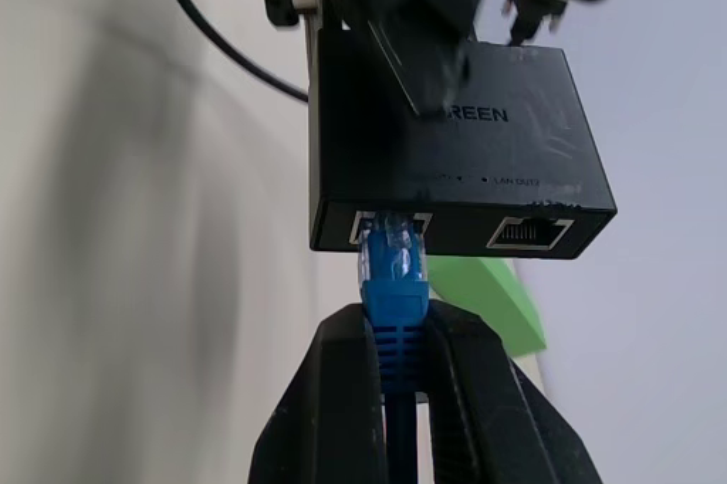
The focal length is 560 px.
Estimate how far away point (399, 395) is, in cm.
8.7
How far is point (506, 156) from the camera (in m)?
0.11
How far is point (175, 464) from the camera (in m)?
0.18
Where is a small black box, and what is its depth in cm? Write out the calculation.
Location: (501, 176)
Edges: (311, 139), (595, 150)
Apparent size = sqrt((595 - 311)^2 + (150 - 139)^2) = 284 px
Real size: about 5.9 cm
Depth = focal length * real size / apparent size = 560 * 5.9 / 284 = 11.6 cm
